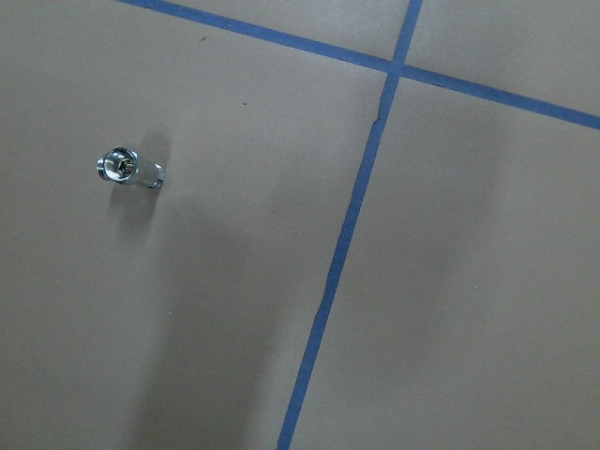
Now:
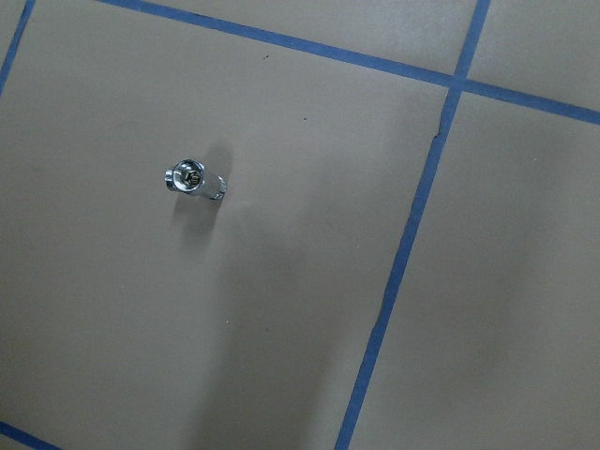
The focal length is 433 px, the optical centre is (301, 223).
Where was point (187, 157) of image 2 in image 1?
[119, 144]
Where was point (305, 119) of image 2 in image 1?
[244, 104]
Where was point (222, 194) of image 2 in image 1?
[160, 182]
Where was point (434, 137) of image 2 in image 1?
[373, 122]
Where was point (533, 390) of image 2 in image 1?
[469, 366]
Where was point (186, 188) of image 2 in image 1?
[118, 178]
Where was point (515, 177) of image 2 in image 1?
[450, 162]
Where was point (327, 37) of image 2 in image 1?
[265, 20]
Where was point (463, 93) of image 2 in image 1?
[401, 78]
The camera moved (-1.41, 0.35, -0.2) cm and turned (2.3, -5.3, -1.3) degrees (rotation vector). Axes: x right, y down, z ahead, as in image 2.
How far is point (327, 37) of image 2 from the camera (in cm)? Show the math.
In image 1: (265, 20)
Lens distortion: small
Without the rotation = (265, 20) rotated by (-2.3, 5.3, 1.3) degrees = (310, 41)
Parallax in x = 310 − 327 = -17 px
Pixels from centre = 310 − 301 = 9 px
Depth = (focal length × move right − pixels from centre × move ahead) / parallax = (433 × (-1.41) − 9 × (-0.2)) / (-17) = (-610.53 − (-1.8)) / (-17) = -608.73 / (-17) = 35.8 cm
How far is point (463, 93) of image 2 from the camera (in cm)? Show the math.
In image 1: (401, 78)
Lens distortion: small
Without the rotation = (401, 78) rotated by (-2.3, 5.3, 1.3) degrees = (446, 96)
Parallax in x = 446 − 463 = -17 px
Pixels from centre = 446 − 301 = 145 px
Depth = (focal length × move right − pixels from centre × move ahead) / parallax = (433 × (-1.41) − 145 × (-0.2)) / (-17) = (-610.53 − (-29)) / (-17) = -581.53 / (-17) = 34.2 cm
